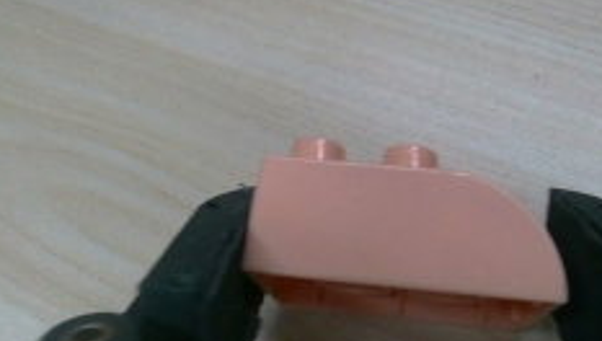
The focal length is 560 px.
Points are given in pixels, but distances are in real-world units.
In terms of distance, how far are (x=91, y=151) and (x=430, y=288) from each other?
0.296ft

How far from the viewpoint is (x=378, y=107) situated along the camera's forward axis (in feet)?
0.419

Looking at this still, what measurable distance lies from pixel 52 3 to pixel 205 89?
0.167ft

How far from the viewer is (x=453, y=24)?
133 millimetres

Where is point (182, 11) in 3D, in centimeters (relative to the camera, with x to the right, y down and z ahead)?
(-2.9, -4.0, 14.6)

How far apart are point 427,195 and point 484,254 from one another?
1.1 centimetres

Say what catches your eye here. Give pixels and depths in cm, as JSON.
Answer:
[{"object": "salmon-pink sloped brick", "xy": [404, 236], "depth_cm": 7.7}]

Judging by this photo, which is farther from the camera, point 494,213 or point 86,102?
point 86,102

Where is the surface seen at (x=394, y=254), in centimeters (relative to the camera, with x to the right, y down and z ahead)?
(1.3, 1.2, 7.7)

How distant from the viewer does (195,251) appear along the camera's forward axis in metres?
0.076

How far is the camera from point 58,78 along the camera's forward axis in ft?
0.471

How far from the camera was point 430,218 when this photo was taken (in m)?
0.078

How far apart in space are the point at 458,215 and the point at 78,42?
0.111 m

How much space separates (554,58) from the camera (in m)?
0.126

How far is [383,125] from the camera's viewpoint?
12.6cm

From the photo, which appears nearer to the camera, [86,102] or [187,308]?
[187,308]

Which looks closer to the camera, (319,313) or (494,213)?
(494,213)

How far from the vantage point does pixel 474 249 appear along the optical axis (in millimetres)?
76
